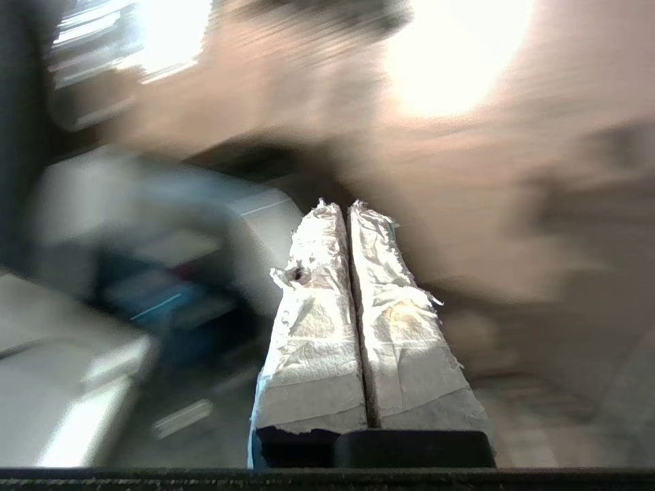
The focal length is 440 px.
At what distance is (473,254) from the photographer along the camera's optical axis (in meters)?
0.613

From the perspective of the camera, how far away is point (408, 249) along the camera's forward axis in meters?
0.644

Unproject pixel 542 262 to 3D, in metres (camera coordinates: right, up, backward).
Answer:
(0.278, -0.022, -0.586)

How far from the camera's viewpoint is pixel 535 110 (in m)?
0.532

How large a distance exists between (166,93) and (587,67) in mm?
586

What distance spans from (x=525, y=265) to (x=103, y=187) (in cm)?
52.9

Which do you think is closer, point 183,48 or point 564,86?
point 564,86

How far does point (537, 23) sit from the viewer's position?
50.3 cm

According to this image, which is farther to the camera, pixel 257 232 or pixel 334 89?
pixel 334 89

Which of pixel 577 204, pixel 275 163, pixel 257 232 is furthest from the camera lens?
pixel 275 163

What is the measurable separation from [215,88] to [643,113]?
0.555 meters

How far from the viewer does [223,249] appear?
1.470 feet

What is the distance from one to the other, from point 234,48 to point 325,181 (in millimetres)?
235

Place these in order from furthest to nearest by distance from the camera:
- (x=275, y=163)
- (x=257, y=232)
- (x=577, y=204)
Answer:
1. (x=275, y=163)
2. (x=577, y=204)
3. (x=257, y=232)

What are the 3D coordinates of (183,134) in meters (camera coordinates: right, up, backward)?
(-0.240, 0.183, -0.717)

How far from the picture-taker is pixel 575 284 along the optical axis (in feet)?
1.899

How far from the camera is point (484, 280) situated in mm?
619

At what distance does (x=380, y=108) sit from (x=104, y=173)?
0.353 m

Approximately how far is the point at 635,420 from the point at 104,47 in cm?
96.8

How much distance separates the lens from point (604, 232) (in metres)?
0.547

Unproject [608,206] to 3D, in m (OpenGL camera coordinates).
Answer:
(0.333, 0.046, -0.537)

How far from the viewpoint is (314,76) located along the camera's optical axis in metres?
0.610
